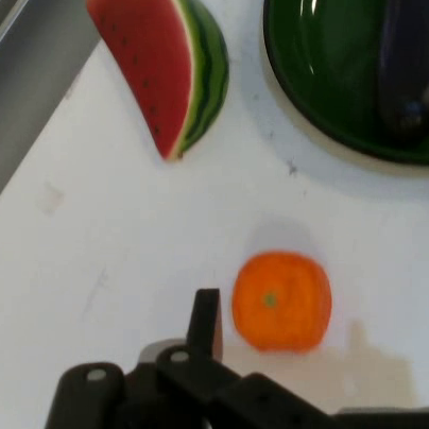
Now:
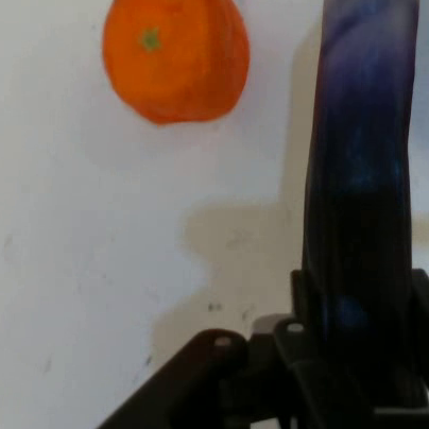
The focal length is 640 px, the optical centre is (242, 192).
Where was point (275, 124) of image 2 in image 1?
[348, 358]
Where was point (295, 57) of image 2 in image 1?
[364, 309]
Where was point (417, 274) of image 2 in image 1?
out of view
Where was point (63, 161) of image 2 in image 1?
hidden
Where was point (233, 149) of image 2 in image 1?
[315, 374]
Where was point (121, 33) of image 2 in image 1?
[249, 293]
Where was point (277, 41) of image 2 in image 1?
[351, 296]
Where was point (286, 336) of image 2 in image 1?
out of view
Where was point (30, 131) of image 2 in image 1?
[158, 344]
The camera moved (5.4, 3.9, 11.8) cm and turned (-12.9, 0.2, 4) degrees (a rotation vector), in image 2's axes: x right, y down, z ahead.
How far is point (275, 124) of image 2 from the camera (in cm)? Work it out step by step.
Match in image 1: (348, 358)
Lens distortion: small
Without the rotation = (348, 358) rotated by (12.9, -0.2, -4) degrees = (349, 203)
Shift in y = 203 - 124 = 79 px
Pixels from centre = 203 - 192 = 11 px
Depth = (focal length * move down - pixels from centre * move ahead) / shift = (640 * 3.9 - 11 * 11.8) / 79 = (2496 - 129.8) / 79 = 2366.2 / 79 = 30.0 cm
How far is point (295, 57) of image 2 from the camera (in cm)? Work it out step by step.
Match in image 1: (364, 309)
Lens distortion: small
Without the rotation = (364, 309) rotated by (12.9, -0.2, -4) degrees = (363, 155)
Shift in y = 155 - 57 = 98 px
Pixels from centre = 155 - 192 = -37 px
Depth = (focal length * move down - pixels from centre * move ahead) / shift = (640 * 3.9 - (-37) * 11.8) / 98 = (2496 - (-436.6)) / 98 = 2932.6 / 98 = 29.9 cm
